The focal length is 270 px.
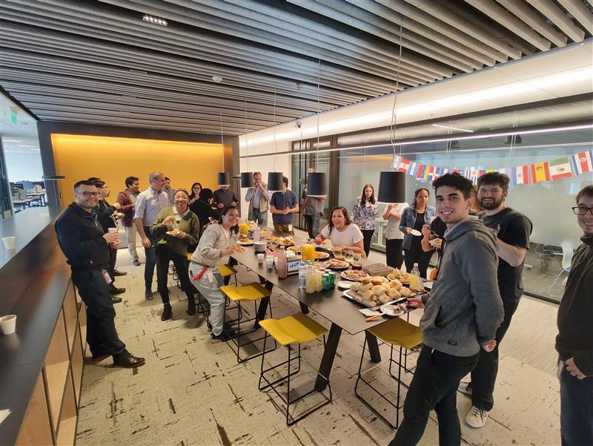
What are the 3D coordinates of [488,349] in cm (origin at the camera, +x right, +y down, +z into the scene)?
(109, 72, 155)

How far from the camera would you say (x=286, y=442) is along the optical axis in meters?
2.00

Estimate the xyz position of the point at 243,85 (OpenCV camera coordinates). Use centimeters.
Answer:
(-71, -183, 364)

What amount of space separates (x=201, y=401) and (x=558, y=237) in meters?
5.34

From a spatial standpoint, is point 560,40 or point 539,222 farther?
point 539,222

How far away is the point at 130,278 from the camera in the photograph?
5082 mm

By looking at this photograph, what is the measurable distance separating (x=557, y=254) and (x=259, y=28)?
5284 mm

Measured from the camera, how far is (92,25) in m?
2.19

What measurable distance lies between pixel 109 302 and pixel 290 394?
1930mm

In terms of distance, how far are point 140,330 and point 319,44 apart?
3.81m

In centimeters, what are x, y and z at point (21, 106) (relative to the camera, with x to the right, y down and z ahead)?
(-457, -194, 454)

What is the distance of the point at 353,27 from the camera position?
2.34 m

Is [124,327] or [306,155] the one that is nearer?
[124,327]

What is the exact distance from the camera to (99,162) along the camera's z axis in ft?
22.4

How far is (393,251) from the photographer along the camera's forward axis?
4.52 meters

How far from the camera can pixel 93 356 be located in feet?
9.45

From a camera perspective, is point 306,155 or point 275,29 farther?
point 306,155

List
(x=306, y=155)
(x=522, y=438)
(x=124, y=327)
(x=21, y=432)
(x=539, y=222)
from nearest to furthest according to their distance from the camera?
(x=21, y=432) → (x=522, y=438) → (x=124, y=327) → (x=539, y=222) → (x=306, y=155)

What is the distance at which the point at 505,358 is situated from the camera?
291 cm

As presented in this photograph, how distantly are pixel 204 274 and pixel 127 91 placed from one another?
2.85m

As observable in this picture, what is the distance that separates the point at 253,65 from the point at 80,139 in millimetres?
5988

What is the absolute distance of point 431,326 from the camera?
5.08ft

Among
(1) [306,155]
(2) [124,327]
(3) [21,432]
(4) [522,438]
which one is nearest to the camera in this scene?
(3) [21,432]
